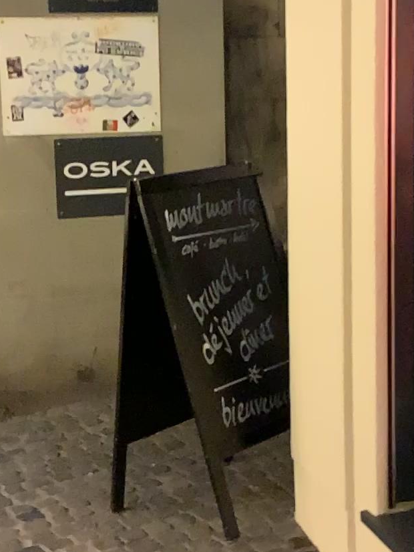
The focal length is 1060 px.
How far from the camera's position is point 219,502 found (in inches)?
140

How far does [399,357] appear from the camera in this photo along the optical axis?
298cm

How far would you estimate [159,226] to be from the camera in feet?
11.9

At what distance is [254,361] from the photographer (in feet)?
12.6

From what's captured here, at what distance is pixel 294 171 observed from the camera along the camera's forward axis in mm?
3122

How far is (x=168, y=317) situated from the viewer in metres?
3.57

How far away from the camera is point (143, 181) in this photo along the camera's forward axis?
12.2ft

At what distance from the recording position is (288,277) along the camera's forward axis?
10.7ft
